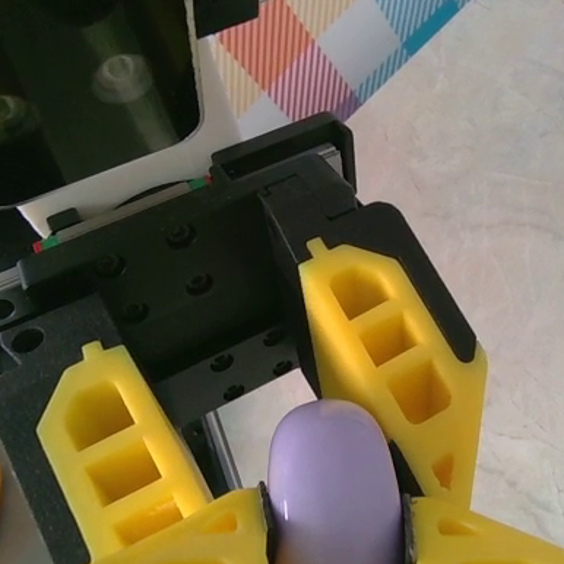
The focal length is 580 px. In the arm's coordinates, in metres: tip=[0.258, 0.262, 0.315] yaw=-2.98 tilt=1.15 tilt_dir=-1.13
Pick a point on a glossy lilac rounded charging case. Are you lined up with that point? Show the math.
Glossy lilac rounded charging case: pixel (333, 459)
Spot straight below the gripper: (342, 529)
Offset right in the image ≈ 0.008 m
Offset up in the image ≈ 0.006 m
Image right, in the arm's axes = (cos(yaw), sin(yaw)) = (cos(-2.98), sin(-2.98)) = (-0.987, -0.161)
Image up, in the arm's axes = (-sin(yaw), cos(yaw)) = (0.161, -0.987)
Move = offset right × image right + offset up × image up = 0.008 × (-0.987, -0.161) + 0.006 × (0.161, -0.987) = (-0.007, -0.007) m
Goal = tip + move = (0.258, 0.262) + (-0.007, -0.007) = (0.251, 0.255) m
Length of the move = √((-0.007)² + (-0.007)²) = 0.010 m
Lined up (within 0.02 m)? 0.010 < 0.02, so yes
